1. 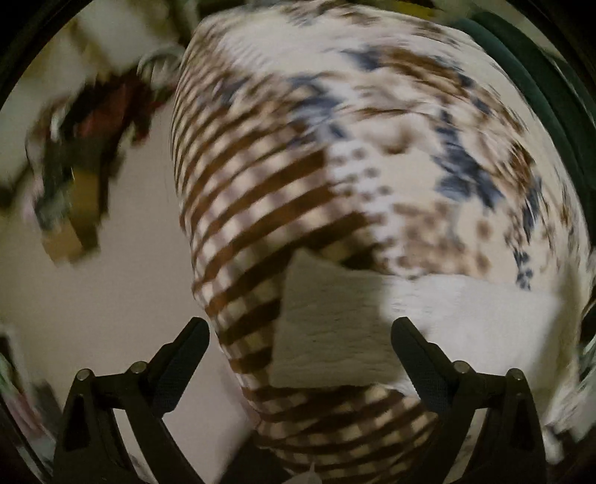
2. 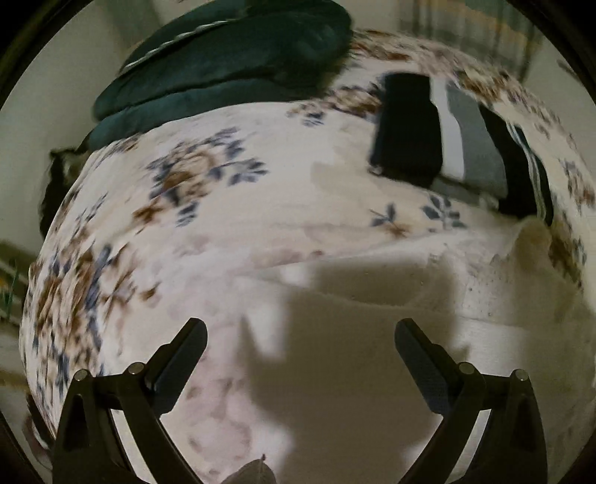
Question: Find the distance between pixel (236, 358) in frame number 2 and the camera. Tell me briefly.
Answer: About 17.8 cm.

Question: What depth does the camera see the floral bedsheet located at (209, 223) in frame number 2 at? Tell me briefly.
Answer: About 25.4 cm from the camera.

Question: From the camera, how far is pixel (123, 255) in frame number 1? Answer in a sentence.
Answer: Pixel (123, 255) in frame number 1 sits about 65.9 cm away.

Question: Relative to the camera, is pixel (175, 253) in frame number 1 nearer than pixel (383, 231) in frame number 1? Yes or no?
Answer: No.

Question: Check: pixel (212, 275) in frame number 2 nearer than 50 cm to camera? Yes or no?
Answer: Yes.

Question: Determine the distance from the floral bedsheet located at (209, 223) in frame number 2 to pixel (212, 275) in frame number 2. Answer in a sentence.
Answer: That's roughly 6.9 cm.

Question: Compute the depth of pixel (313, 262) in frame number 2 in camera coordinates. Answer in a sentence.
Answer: It's 21.1 cm away.

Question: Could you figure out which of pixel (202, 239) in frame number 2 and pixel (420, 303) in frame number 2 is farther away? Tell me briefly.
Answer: Looks like pixel (202, 239) in frame number 2.

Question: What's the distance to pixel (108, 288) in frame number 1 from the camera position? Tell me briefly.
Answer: Looks like 63.5 cm.

